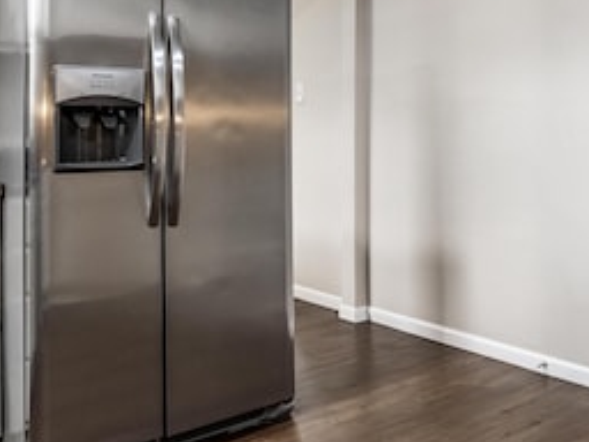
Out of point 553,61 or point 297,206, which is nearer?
point 553,61

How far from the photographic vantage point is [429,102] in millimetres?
3840

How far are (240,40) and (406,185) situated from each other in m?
1.60

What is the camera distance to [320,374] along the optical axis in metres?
3.58

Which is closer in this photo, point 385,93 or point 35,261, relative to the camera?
point 35,261

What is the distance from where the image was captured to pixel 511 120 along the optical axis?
338cm

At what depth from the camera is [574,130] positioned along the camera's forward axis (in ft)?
10.1

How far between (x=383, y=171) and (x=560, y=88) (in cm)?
132

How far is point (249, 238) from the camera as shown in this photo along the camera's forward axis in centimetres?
287

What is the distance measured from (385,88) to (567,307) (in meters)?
1.62

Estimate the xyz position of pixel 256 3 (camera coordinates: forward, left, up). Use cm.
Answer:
(277, 13, 81)

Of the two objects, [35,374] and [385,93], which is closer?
[35,374]

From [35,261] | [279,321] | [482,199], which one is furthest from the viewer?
[482,199]

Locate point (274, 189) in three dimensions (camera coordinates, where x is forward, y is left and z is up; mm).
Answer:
(2909, 59, 124)

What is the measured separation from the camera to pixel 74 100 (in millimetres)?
2514

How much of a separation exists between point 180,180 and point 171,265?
0.29 m

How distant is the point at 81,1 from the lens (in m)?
2.50

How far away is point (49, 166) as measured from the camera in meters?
2.51

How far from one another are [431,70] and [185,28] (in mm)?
1582

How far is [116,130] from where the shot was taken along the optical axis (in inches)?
105

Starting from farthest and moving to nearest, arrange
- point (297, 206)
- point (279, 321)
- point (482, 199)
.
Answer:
1. point (297, 206)
2. point (482, 199)
3. point (279, 321)

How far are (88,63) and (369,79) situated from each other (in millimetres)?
2060

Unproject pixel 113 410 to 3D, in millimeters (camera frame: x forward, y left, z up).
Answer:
(2702, 547, -594)
